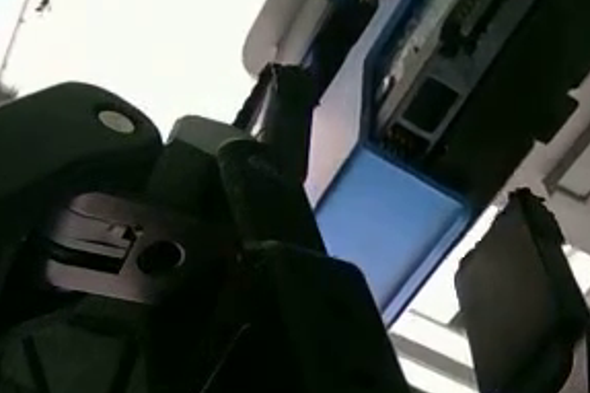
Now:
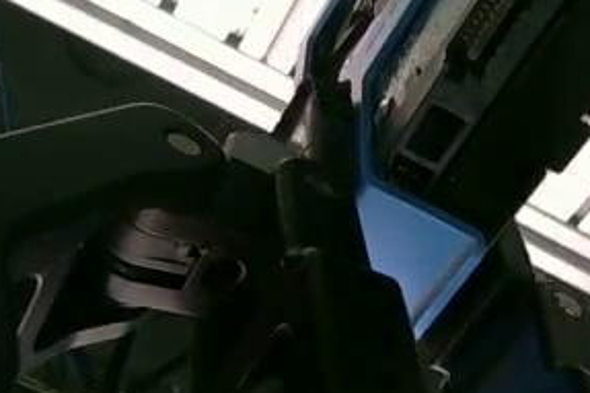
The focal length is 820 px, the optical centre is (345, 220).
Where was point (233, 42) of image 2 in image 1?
hidden
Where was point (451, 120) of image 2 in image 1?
moved
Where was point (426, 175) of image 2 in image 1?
moved
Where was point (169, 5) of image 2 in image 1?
hidden
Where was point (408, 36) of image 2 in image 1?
moved
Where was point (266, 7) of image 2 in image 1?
hidden
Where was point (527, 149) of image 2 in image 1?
moved
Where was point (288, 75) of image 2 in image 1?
hidden
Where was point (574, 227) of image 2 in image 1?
out of view
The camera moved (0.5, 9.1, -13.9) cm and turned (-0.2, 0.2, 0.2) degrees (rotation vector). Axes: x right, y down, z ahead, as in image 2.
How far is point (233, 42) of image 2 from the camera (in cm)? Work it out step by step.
In image 1: hidden, so can't triangulate
Estimated depth: about 45.6 cm
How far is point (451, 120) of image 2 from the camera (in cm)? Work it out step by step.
In image 1: it moved, so can't triangulate
Estimated depth: about 11.2 cm
